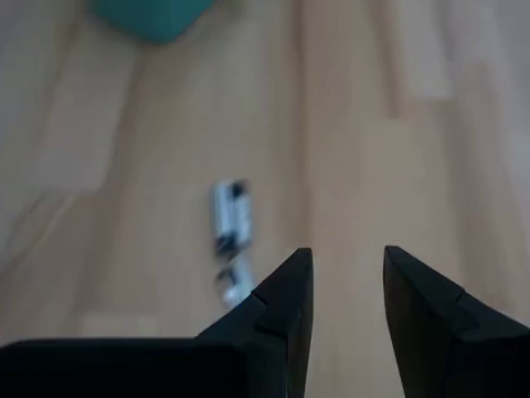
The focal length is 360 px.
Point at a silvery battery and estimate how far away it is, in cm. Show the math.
Pixel: (221, 195)
Opposite edges: (219, 182), (227, 253)
Apparent size = sqrt((227 - 219)^2 + (253 - 182)^2) = 71 px
Real size ≈ 4.8 cm
Distance from the camera = focal length * real size / apparent size = 360 * 4.8 / 71 = 24.3 cm
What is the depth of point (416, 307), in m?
0.075
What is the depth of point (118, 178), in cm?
24.1
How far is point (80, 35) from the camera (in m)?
0.285
